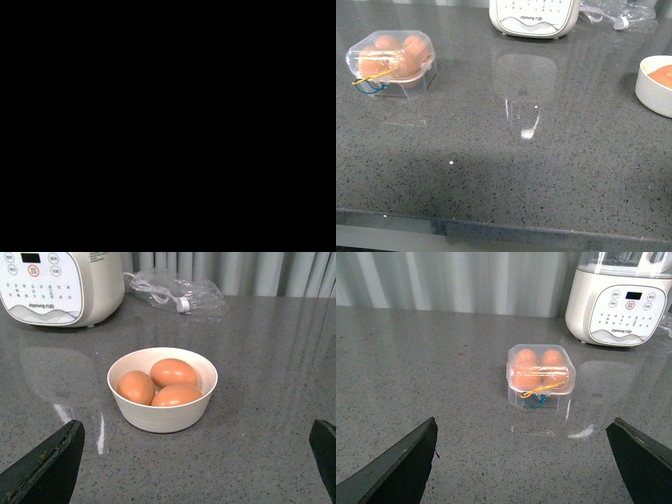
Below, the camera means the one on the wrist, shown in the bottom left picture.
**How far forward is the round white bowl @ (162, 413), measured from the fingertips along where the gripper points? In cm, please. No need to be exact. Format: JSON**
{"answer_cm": 13}

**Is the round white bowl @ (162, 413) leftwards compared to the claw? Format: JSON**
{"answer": true}

